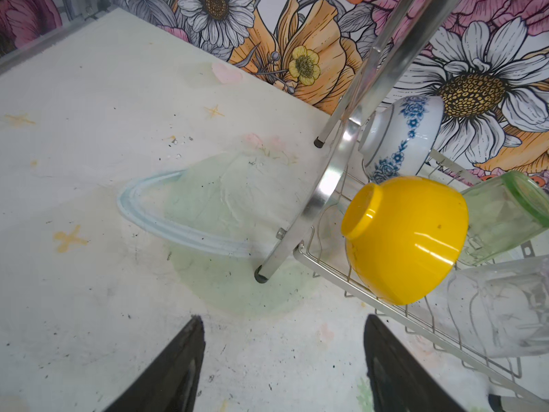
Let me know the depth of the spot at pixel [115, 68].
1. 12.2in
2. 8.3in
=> 1.
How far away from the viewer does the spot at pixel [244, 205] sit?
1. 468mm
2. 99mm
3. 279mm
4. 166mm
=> 3.
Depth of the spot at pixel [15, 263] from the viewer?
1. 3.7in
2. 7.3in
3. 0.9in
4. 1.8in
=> 2.
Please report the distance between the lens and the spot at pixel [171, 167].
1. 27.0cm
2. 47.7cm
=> 1.
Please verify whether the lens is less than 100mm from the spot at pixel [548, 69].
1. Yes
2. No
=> 2.
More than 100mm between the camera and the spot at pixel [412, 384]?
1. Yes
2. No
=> 2.
